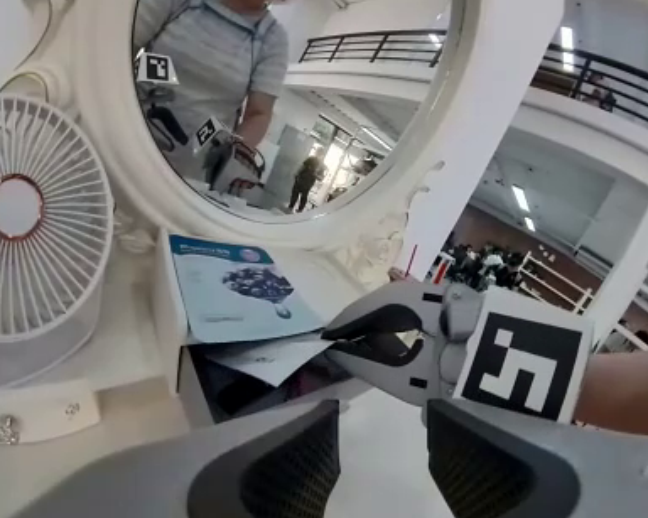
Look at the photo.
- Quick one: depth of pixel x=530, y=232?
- Estimated at 3615 mm.
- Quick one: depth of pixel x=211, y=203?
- Estimated at 305 mm.
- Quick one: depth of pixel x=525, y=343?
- Estimated at 95 mm.
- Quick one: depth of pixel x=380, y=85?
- Estimated at 3464 mm.
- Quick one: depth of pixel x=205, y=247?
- Estimated at 273 mm.
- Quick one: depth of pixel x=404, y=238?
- Estimated at 554 mm.
